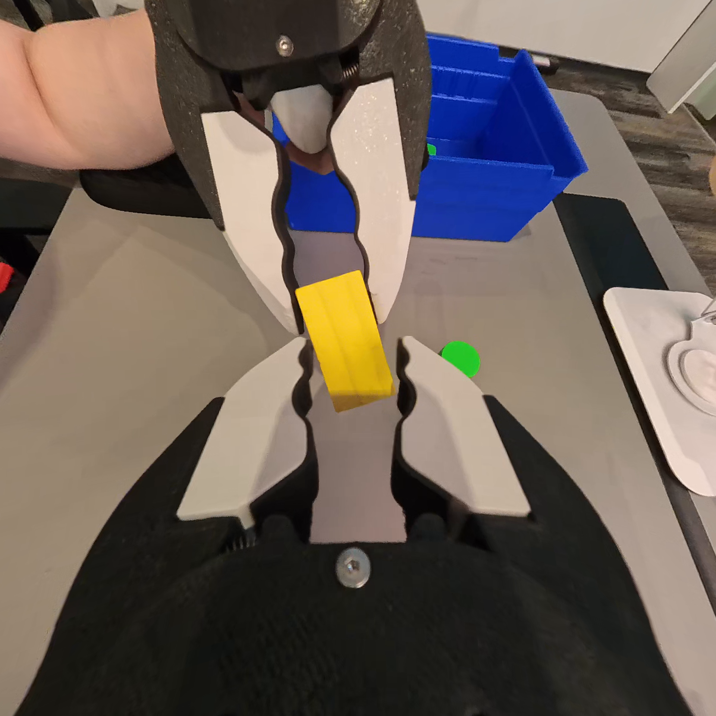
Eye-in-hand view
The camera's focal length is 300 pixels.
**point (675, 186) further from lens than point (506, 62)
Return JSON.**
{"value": true}

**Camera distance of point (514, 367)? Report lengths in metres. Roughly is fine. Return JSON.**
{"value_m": 0.30}

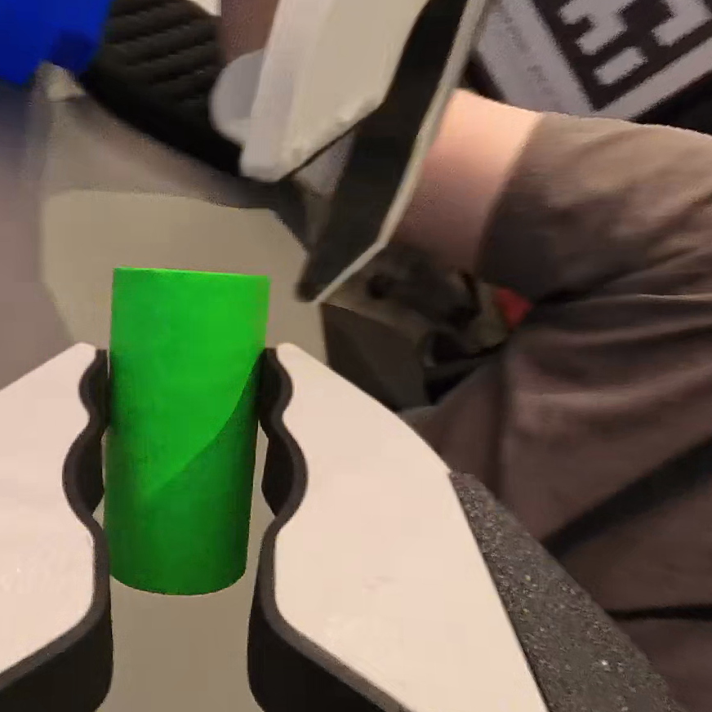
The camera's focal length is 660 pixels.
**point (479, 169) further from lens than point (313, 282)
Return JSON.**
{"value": true}

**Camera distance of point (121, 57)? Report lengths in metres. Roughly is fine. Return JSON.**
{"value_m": 0.37}

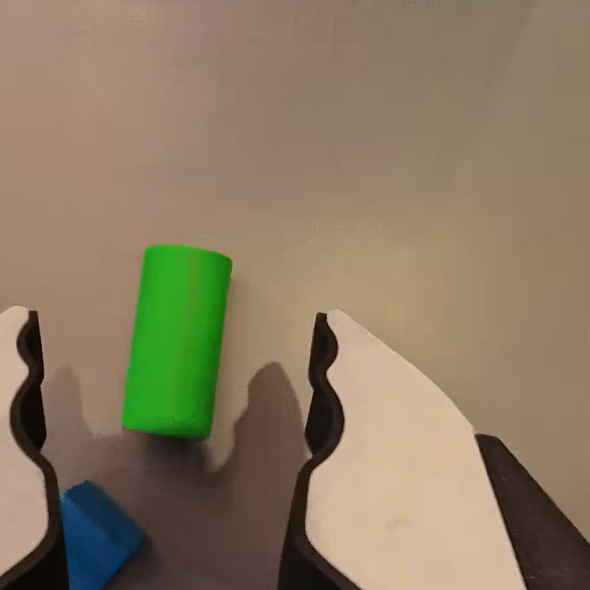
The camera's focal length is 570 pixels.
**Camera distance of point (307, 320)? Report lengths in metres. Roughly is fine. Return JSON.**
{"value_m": 0.21}

